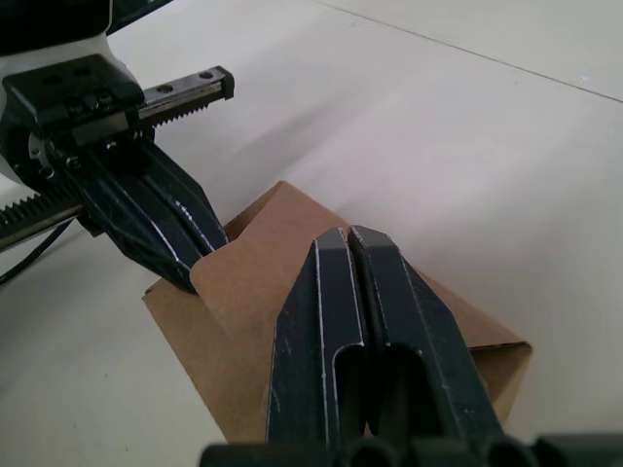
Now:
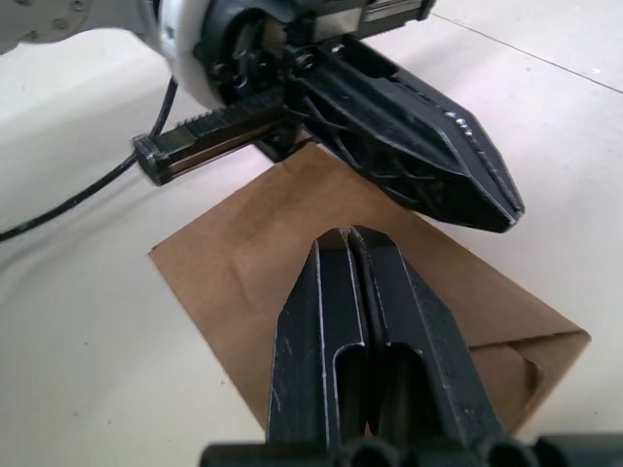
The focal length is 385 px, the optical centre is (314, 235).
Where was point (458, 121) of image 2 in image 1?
moved
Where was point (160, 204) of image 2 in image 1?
hidden
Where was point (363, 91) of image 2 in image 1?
moved
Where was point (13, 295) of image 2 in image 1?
[30, 347]
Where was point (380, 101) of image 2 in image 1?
moved
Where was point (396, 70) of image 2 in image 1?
moved
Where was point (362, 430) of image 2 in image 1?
on the gripper
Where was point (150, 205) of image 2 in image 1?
hidden
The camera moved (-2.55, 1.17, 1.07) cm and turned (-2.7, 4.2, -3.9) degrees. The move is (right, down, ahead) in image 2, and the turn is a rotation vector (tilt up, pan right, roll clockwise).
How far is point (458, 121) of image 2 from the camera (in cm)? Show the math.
Same point in image 1: it moved, so can't triangulate
Depth ≈ 9.9 cm
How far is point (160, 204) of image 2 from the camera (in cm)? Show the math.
Same point in image 1: hidden, so can't triangulate
Depth ≈ 22.0 cm
